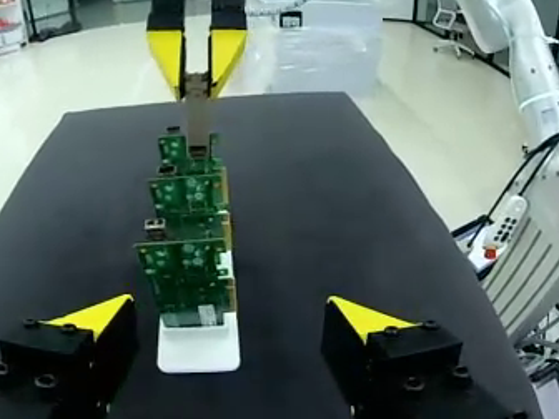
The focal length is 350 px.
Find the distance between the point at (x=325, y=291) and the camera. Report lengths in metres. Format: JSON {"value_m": 0.392}
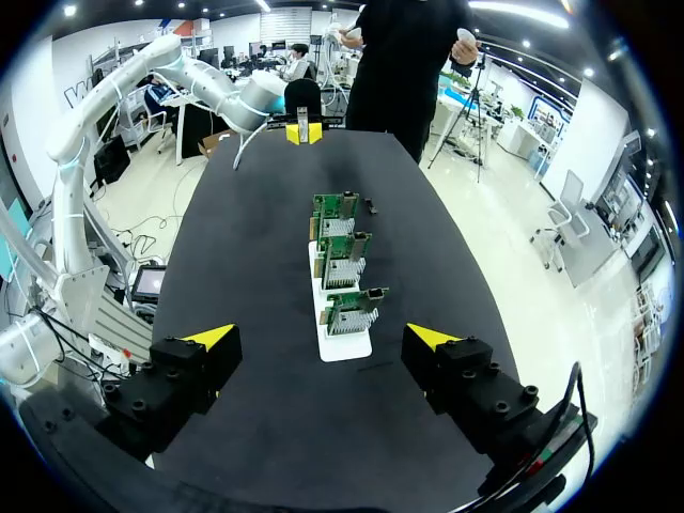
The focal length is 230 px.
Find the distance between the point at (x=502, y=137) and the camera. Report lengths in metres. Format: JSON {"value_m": 3.175}
